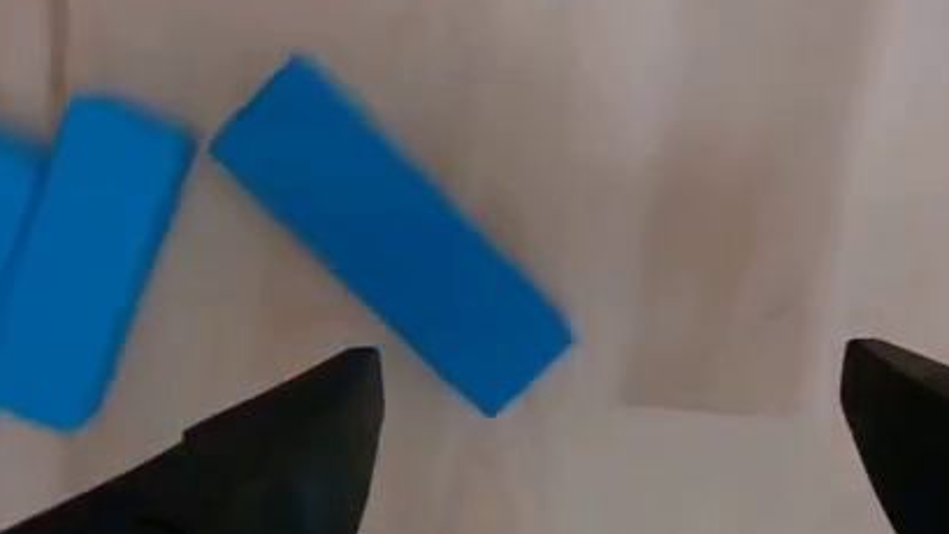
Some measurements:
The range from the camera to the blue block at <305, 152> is 161 mm.
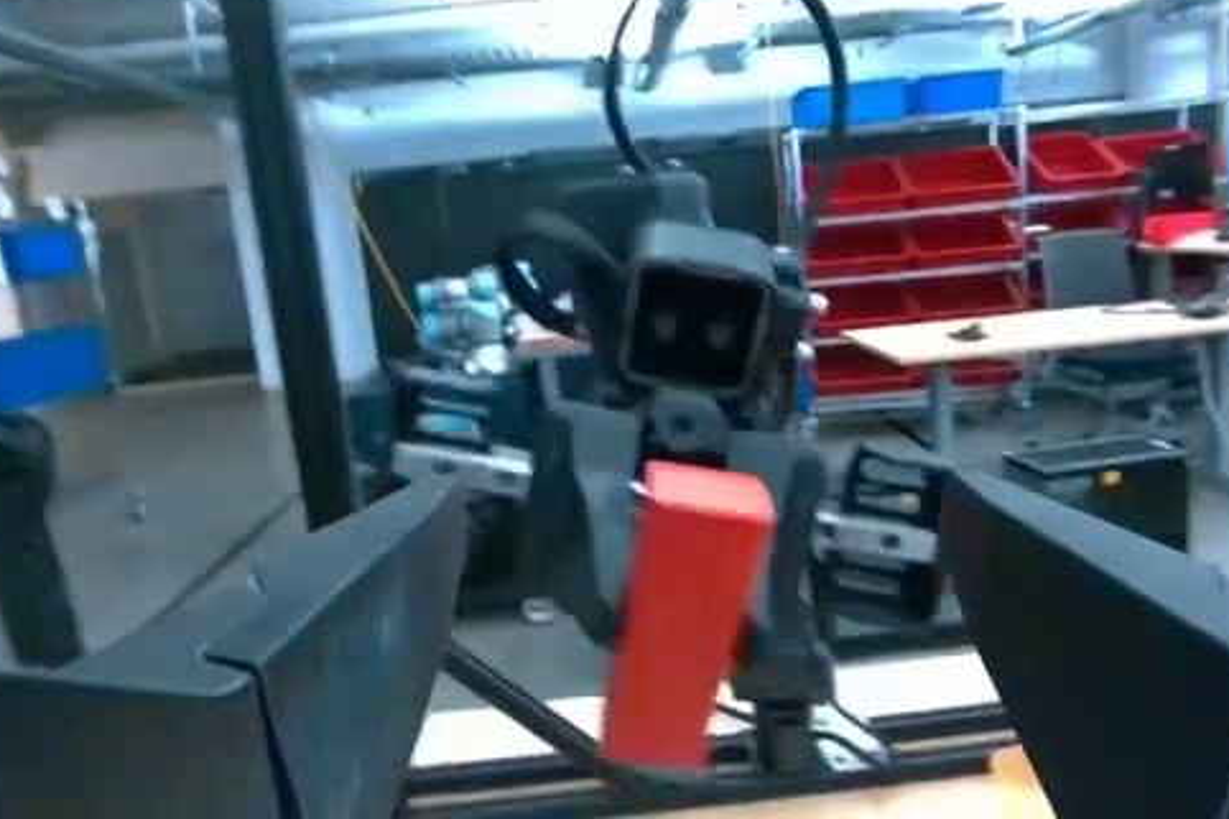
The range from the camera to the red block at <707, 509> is 152 mm.
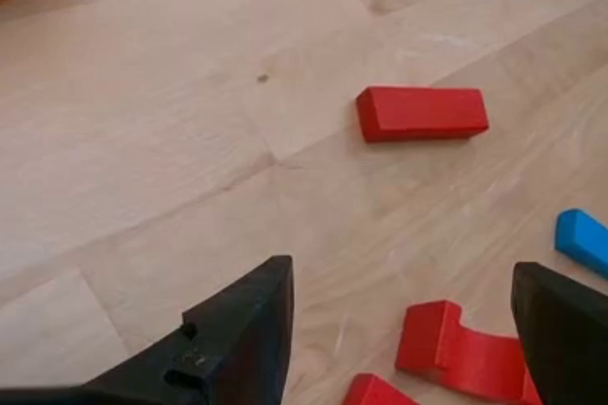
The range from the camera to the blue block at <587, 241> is 316 mm.
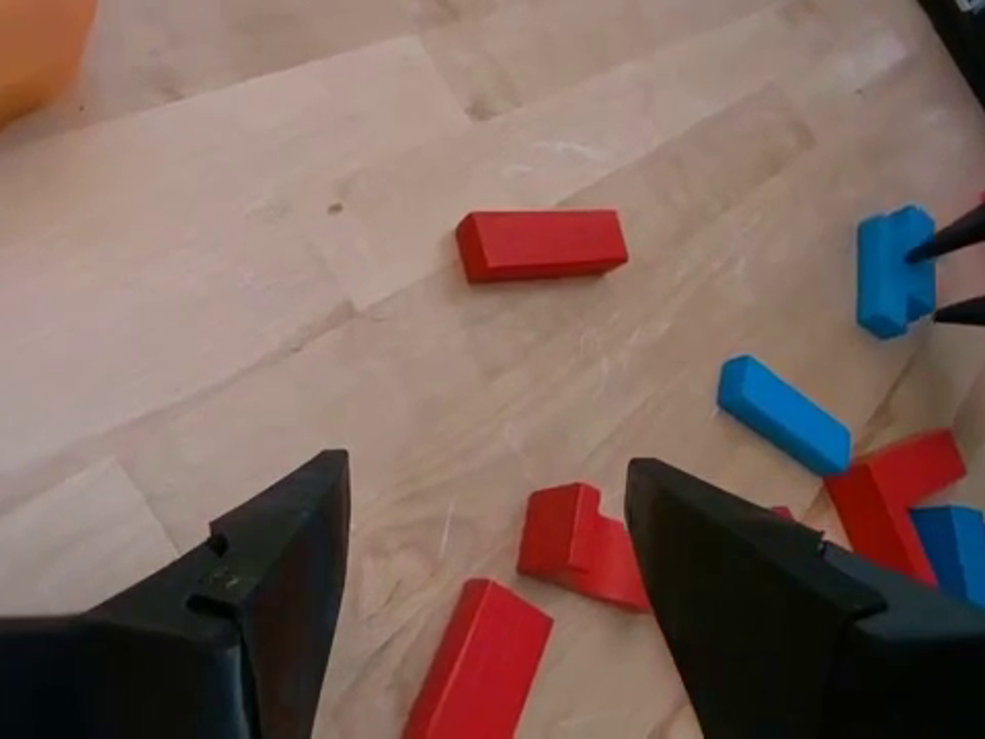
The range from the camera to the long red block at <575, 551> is 224 mm.
